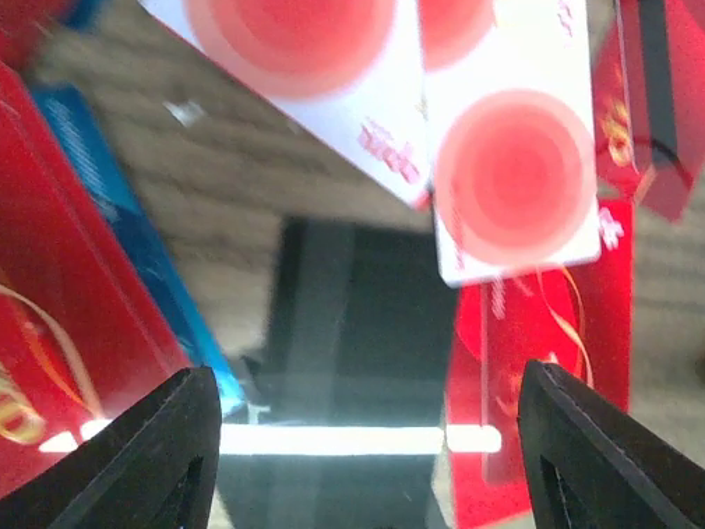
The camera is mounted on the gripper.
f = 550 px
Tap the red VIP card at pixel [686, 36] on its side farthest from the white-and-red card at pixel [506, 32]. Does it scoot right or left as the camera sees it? left
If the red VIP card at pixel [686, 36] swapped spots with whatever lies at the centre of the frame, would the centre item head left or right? right
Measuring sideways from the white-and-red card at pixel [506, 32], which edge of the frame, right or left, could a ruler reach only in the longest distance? left
